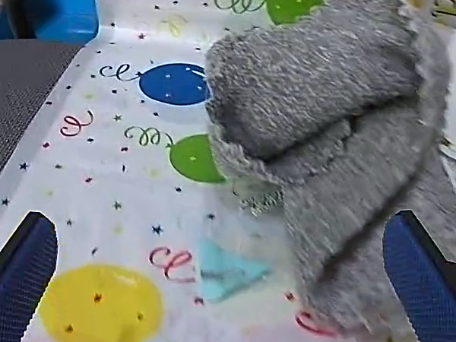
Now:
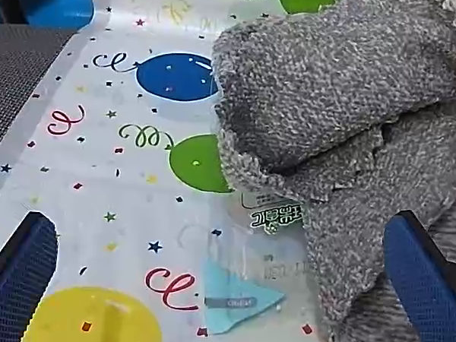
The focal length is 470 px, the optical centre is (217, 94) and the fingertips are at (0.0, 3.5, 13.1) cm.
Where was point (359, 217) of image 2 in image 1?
[329, 194]
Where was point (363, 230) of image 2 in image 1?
[333, 205]
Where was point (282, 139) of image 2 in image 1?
[263, 131]
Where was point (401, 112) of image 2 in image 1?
[365, 105]
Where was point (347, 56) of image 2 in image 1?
[317, 59]
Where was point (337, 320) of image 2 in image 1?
[312, 281]
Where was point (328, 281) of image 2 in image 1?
[304, 249]
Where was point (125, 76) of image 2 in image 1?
[128, 84]
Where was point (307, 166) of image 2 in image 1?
[287, 155]
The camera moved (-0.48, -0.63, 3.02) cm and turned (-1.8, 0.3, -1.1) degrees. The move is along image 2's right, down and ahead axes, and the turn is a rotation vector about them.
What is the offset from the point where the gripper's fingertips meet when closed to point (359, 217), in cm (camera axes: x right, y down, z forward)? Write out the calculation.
Match in image 1: (329, 194)
Lens distortion: significant, but it mostly cancels in the depth
Corrected for the turn = (329, 194) rotated by (1.8, -0.3, 1.1) degrees = (324, 181)
Shift in y = 181 - 217 = -36 px
Pixels from centre = 181 - 94 = 87 px
Depth = (focal length * move down - pixels from centre * move ahead) / shift = (470 * (-0.63) - 87 * 3.02) / (-36) = (-296.1 - 262.74) / (-36) = -558.84 / (-36) = 15.5 cm
Right of the camera: about 5.0 cm
Down from the camera: about 4.3 cm
Offset = (right, down, depth) - fingertips = (5.0, 4.3, 15.5) - (0.0, 3.5, 13.1) = (5.0, 0.8, 2.4) cm
Between the fingers? no
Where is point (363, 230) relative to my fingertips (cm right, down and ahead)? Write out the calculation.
Match in image 1: (333, 205)
Lens distortion: too large to triangulate
Depth: about 14.2 cm
Right of the camera: about 4.7 cm
Down from the camera: about 4.4 cm
Offset = (right, down, depth) - fingertips = (4.7, 4.4, 14.2) - (0.0, 3.5, 13.1) = (4.7, 0.9, 1.1) cm
Between the fingers? maybe
